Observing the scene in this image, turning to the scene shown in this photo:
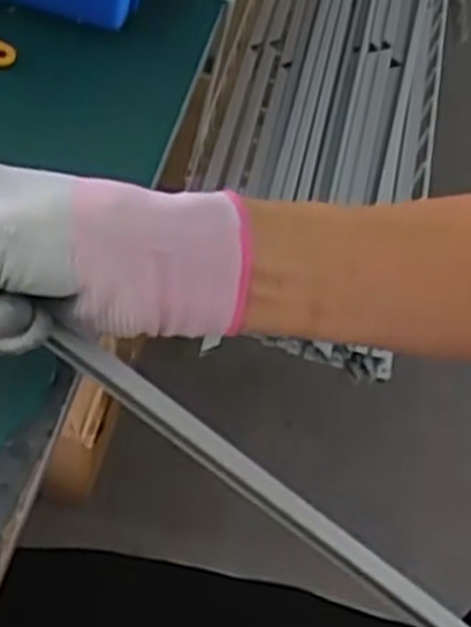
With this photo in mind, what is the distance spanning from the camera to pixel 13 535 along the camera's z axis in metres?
0.358

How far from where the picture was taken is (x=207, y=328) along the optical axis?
0.369 m

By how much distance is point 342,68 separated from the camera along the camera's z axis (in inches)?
32.29

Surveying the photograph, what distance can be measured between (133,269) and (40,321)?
0.138 ft

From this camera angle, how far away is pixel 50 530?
1.032 m

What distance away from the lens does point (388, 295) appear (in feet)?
1.267

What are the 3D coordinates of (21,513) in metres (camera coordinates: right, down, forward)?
(-0.089, 0.082, 0.365)

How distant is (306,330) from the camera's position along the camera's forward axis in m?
0.384

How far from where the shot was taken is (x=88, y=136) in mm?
521

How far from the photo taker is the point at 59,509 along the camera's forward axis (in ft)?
3.415

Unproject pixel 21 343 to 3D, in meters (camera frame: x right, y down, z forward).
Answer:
(-0.084, 0.012, 0.342)

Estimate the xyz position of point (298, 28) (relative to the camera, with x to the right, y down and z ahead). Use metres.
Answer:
(0.061, -0.281, 0.865)

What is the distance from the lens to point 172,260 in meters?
0.340
